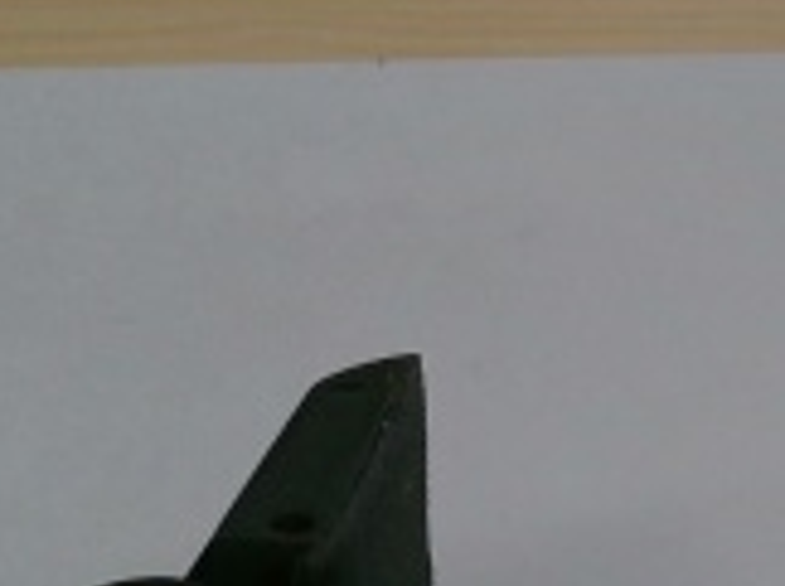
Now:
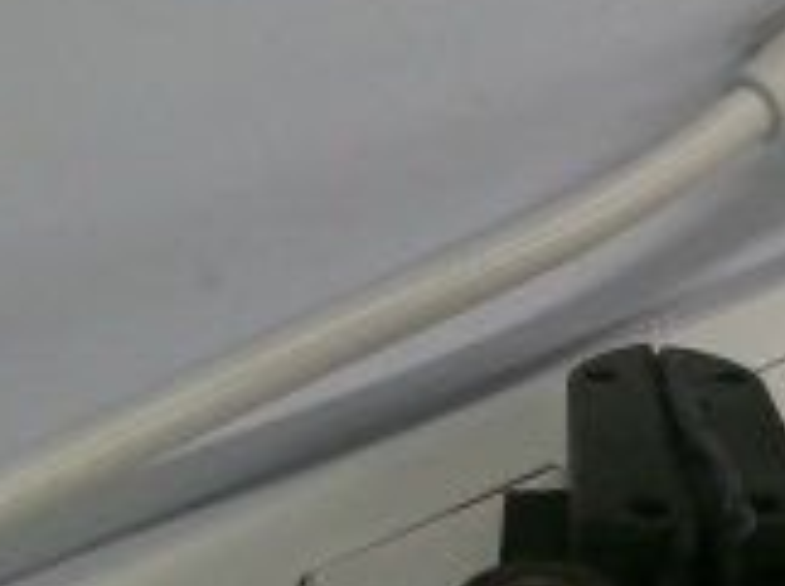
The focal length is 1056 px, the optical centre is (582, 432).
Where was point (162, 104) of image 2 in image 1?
[749, 550]
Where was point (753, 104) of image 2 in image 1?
out of view
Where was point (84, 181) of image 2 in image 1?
out of view
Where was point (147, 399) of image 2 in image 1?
out of view
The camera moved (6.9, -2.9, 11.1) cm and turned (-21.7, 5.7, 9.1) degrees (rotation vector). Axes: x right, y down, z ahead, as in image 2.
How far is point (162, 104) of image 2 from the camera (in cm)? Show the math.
Same point in image 1: (749, 550)
Lens distortion: small
Corrected for the turn = (749, 550) rotated by (21.7, -5.7, -9.1) degrees = (630, 124)
Parallax in x = 630 - 162 = 468 px
Pixels from centre = 630 - 582 = 48 px
Depth = (focal length * move right - pixels from centre * move ahead) / parallax = (1056 * 6.9 - 48 * 11.1) / 468 = (7286.4 - 532.8) / 468 = 6753.6 / 468 = 14.4 cm
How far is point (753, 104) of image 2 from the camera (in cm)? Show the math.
Same point in image 1: out of view, so can't triangulate
Depth by eye: about 13.4 cm
